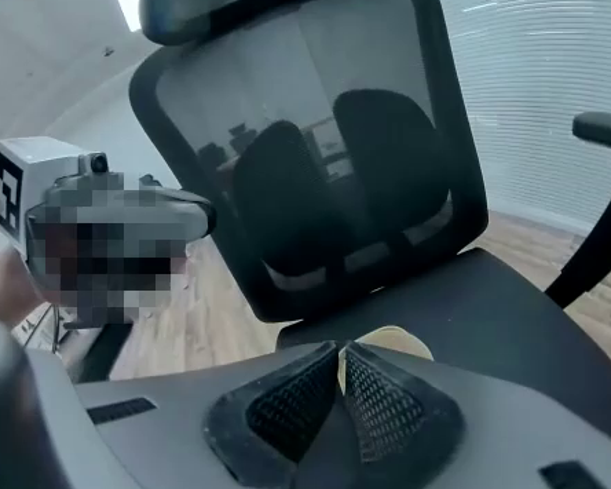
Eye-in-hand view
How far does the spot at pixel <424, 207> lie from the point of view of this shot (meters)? 0.30 m from the camera.
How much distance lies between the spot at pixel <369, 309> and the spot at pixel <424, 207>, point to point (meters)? Straight line: 0.21 m.
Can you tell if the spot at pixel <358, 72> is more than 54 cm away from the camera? no
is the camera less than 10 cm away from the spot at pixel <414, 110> no
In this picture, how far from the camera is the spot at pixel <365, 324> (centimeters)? That's 34 cm.
